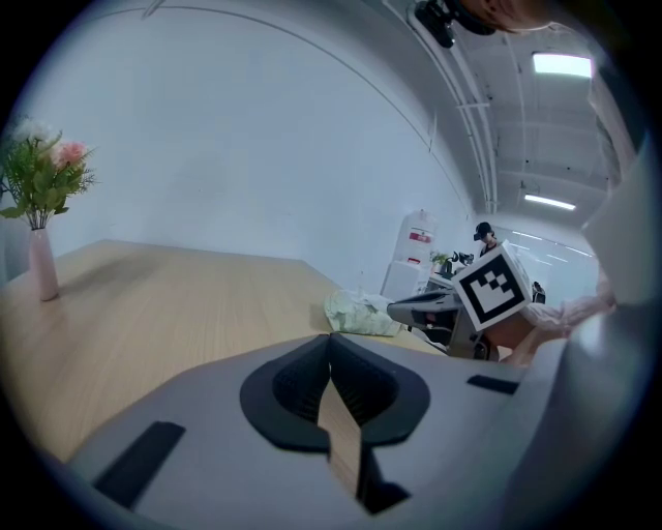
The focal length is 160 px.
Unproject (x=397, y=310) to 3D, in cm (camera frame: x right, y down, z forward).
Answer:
(10.3, 7.3, 22.1)

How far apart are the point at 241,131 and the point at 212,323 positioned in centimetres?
78.1

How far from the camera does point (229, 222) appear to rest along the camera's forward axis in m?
0.620

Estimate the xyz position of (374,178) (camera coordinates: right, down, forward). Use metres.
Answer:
(0.325, -0.602, 1.025)

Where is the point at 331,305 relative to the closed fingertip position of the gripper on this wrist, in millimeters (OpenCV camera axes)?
(-5, 39, 209)

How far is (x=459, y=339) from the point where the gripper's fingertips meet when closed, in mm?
146

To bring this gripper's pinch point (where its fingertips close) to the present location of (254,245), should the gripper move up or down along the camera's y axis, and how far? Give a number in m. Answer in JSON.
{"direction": "up", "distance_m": 0.131}

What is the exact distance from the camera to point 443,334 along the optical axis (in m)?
0.173

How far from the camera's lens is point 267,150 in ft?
2.023

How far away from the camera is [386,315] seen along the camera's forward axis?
0.999 feet

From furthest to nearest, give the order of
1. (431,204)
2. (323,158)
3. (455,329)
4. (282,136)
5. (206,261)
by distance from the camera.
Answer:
1. (431,204)
2. (323,158)
3. (282,136)
4. (206,261)
5. (455,329)

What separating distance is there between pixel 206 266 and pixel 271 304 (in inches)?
11.50

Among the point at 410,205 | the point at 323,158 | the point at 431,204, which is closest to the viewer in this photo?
the point at 323,158

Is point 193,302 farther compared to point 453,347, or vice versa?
point 193,302

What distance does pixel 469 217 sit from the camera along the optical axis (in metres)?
2.959

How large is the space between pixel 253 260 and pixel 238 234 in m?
0.153

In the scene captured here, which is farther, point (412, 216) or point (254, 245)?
point (412, 216)

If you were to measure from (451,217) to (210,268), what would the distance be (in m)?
3.015

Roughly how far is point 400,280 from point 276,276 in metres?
1.114

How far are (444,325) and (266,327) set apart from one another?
0.277 m

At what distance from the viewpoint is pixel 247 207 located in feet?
2.130

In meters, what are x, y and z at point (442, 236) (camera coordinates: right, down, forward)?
(1.681, -0.380, 2.029)

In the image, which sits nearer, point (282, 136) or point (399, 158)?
point (282, 136)

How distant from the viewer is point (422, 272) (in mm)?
1193

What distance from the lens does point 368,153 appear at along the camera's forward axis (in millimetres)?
937

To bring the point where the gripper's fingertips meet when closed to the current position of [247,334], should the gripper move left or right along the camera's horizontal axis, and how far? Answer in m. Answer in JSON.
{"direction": "left", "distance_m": 0.143}

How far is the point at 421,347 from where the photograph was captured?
0.300 metres
